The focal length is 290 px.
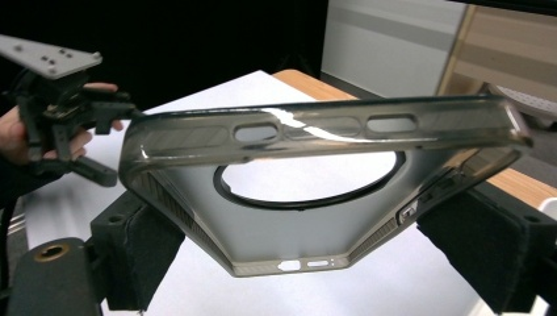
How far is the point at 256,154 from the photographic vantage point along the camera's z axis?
0.050 meters

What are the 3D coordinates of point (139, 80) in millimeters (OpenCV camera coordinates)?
(-520, -288, 1071)

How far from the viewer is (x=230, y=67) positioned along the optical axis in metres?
1.352

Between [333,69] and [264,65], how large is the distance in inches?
21.74

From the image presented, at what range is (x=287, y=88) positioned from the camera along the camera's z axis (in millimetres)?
618

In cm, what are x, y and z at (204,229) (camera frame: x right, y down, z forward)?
(-2.4, 2.3, 9.2)

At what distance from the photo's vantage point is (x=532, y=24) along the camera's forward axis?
1056mm

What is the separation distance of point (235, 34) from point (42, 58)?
1098mm

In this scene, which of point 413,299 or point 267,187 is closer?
point 413,299

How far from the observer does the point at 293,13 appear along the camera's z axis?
147.0 cm

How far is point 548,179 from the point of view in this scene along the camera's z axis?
48.83 inches

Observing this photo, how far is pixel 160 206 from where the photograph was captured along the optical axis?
0.066m

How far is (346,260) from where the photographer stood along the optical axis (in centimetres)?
16.1

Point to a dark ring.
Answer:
(305, 178)

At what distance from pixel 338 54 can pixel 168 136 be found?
6.108ft

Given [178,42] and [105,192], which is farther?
[178,42]

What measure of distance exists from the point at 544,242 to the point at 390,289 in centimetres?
25.5

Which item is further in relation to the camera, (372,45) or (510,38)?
(372,45)
